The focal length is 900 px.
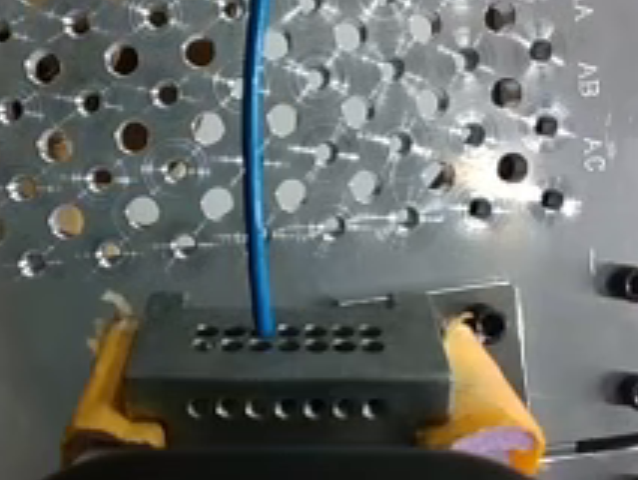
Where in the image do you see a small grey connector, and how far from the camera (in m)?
(280, 370), 0.112 m

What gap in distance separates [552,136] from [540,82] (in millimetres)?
15

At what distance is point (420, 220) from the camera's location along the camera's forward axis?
0.803 feet

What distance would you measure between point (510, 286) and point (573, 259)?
0.020 metres

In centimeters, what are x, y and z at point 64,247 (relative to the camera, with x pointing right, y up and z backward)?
(-6.7, -0.2, -23.4)

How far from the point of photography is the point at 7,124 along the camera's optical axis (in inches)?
9.00

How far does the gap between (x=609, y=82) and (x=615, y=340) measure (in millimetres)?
71

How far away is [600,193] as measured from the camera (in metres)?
0.250

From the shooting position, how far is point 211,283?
9.43 inches

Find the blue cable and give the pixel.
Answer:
(256,151)

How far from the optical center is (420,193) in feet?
0.799

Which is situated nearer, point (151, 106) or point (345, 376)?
point (345, 376)

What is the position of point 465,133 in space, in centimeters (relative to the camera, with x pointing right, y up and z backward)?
(3.9, 2.9, -24.5)

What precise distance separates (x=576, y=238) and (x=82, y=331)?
0.446ft

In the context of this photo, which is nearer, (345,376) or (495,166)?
(345,376)

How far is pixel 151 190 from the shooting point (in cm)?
23.5

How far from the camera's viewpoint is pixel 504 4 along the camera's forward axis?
0.794ft

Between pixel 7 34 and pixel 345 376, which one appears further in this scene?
pixel 7 34

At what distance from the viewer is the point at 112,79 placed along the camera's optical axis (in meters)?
0.231
